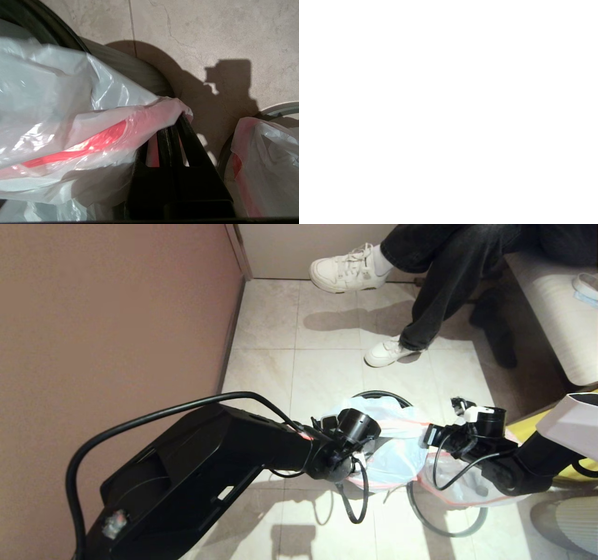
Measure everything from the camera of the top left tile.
point 272,103 range from camera (centimetres):
30.7
point 290,118 vs point 143,56 farther:
point 143,56
point 269,93 distance from lens (centimetres):
30.6
point 273,47 depth (centimetres):
29.4
viewer distance to point 79,28 (centimetres):
39.9
point 157,24 depth (from camera) (centimetres):
34.6
distance point 157,24 to point 290,118 (centimetres):
25.9
